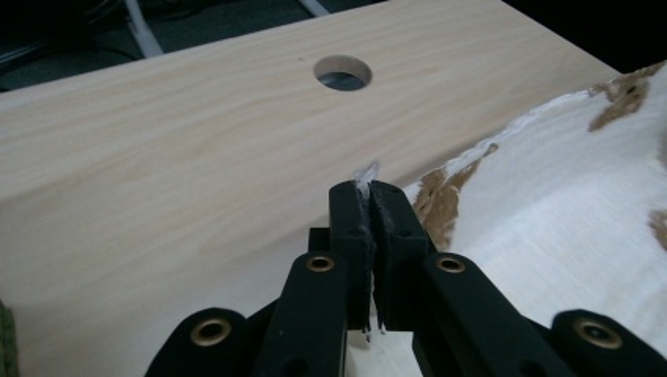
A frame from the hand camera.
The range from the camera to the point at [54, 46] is 124.8 cm.
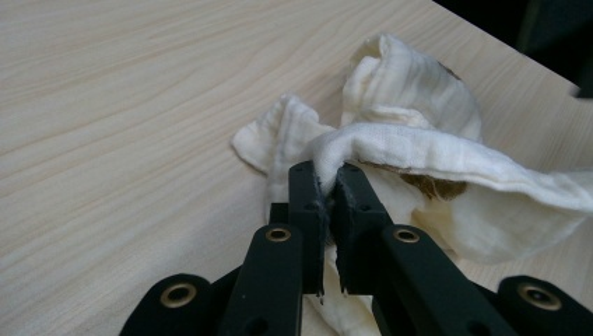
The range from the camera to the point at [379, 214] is 7.6 cm.
